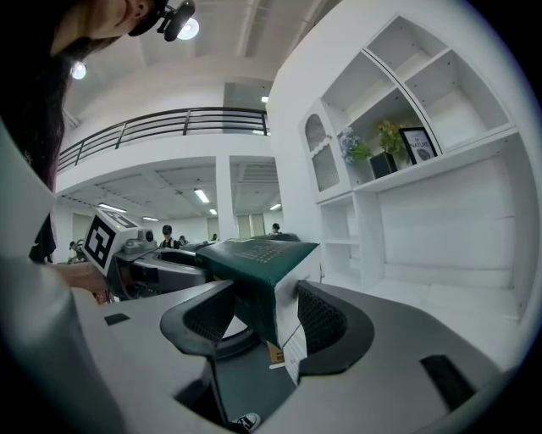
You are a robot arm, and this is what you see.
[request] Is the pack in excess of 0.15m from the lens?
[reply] no
